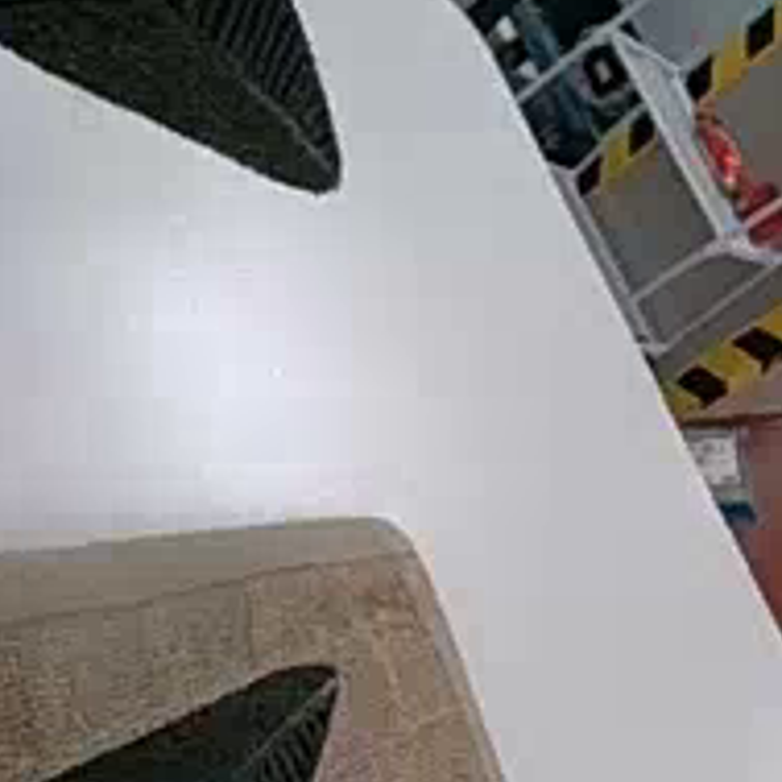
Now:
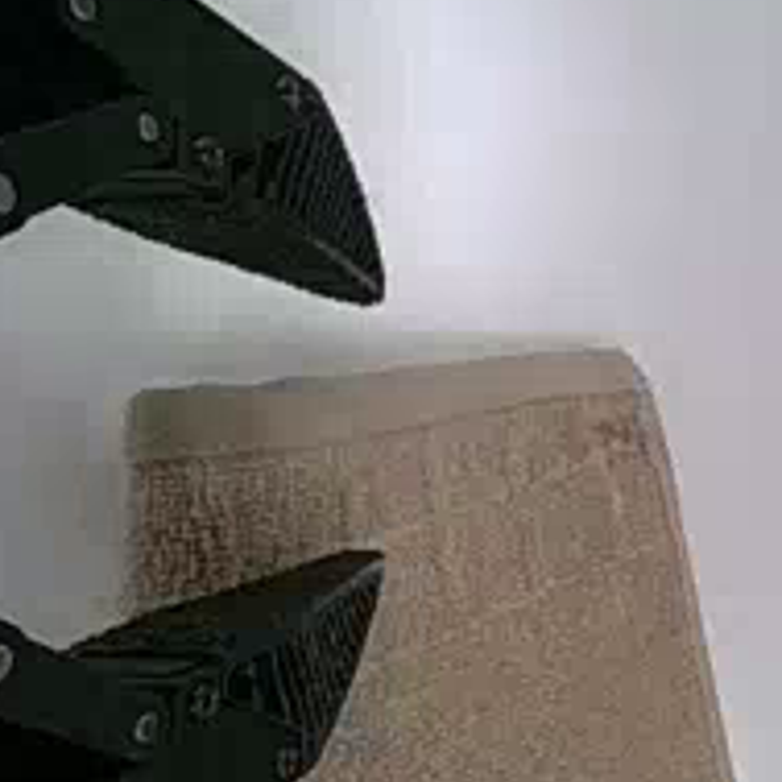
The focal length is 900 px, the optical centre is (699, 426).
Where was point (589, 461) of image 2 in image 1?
[353, 634]
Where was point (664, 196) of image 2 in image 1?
[405, 375]
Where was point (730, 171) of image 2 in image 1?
[475, 349]
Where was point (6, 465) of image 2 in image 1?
out of view
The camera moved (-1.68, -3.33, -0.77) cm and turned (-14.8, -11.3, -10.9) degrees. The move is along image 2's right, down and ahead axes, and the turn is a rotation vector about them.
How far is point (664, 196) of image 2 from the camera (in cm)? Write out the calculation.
In image 1: (405, 375)
Lens distortion: small
With the camera's turn undone = (405, 375) rotated by (14.8, 11.3, 10.9) degrees = (618, 101)
Shift in y = 101 − 196 = -95 px
Pixels from centre = 101 − 426 = -325 px
Depth = (focal length × move down − pixels from centre × move ahead) ÷ shift = (900 × (-3.33) − (-325) × (-0.77)) ÷ (-95) = (-2997 − 250.25) ÷ (-95) = -3247.25 ÷ (-95) = 34.2 cm
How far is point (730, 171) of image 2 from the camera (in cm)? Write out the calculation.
In image 1: (475, 349)
Lens distortion: small
With the camera's turn undone = (475, 349) rotated by (14.8, 11.3, 10.9) degrees = (691, 84)
Shift in y = 84 − 171 = -87 px
Pixels from centre = 84 − 426 = -342 px
Depth = (focal length × move down − pixels from centre × move ahead) ÷ shift = (900 × (-3.33) − (-342) × (-0.77)) ÷ (-87) = (-2997 − 263.34) ÷ (-87) = -3260.34 ÷ (-87) = 37.5 cm
